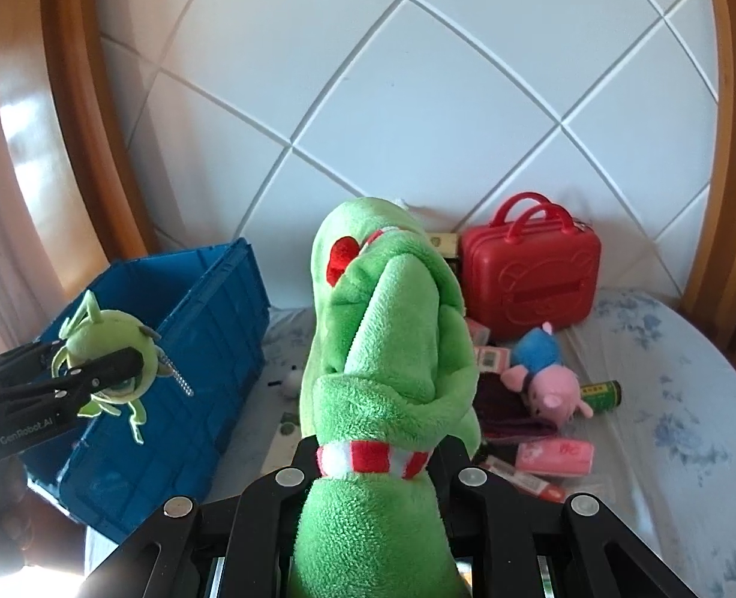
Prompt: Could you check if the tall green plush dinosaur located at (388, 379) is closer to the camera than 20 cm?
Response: yes

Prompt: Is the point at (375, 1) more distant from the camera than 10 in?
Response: yes

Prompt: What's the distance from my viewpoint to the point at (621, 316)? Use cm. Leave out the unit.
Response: 75.9

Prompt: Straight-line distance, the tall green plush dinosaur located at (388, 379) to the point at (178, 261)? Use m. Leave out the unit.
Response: 0.797

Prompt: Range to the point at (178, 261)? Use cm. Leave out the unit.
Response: 74.6

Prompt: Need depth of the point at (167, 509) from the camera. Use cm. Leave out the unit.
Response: 6.5

